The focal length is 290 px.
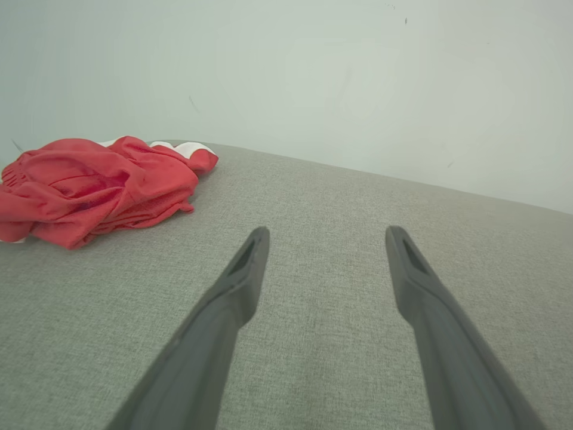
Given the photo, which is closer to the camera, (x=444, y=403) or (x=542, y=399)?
(x=444, y=403)

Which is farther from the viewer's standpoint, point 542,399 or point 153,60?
point 153,60

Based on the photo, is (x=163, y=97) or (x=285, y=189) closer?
(x=285, y=189)

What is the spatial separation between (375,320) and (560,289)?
213 mm

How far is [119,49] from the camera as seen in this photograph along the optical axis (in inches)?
24.52

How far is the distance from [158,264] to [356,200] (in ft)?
0.743

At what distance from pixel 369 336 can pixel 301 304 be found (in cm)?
5.5

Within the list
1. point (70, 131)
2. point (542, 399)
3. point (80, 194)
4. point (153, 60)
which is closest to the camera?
point (542, 399)

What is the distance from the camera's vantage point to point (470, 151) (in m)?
0.583

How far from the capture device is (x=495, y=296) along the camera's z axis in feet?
0.769

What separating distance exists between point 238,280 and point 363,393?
143 millimetres

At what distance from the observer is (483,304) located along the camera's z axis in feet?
0.741

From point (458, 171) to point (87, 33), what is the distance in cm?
82.8

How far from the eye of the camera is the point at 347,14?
20.42 inches

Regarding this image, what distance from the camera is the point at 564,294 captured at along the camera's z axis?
9.57 inches

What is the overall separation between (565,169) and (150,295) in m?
0.813

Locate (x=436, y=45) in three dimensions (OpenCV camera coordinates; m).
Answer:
(0.278, -0.318, 0.511)

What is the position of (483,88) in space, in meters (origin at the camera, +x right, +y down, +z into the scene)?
(0.387, -0.252, 0.525)

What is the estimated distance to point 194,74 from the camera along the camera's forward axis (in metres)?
0.620

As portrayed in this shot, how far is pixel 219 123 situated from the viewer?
657 mm

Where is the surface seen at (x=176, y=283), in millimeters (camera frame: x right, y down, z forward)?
(-83, 53, 230)

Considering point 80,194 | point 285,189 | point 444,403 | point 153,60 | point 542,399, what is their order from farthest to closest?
point 153,60, point 285,189, point 80,194, point 542,399, point 444,403

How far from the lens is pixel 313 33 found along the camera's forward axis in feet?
1.784
